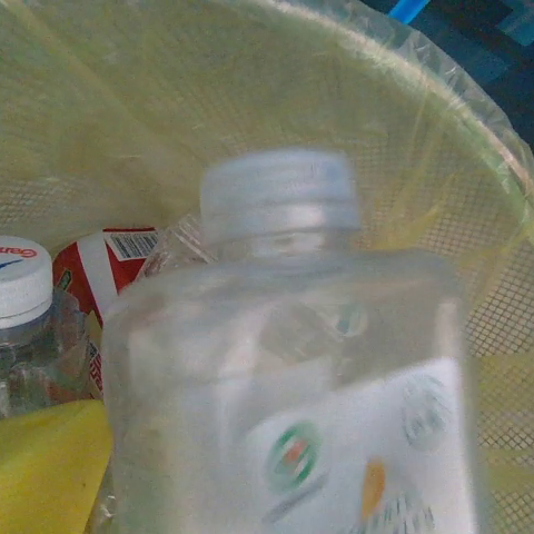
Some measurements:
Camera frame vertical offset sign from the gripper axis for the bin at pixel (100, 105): Up
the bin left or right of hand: Left
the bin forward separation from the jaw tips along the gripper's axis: 6 centimeters
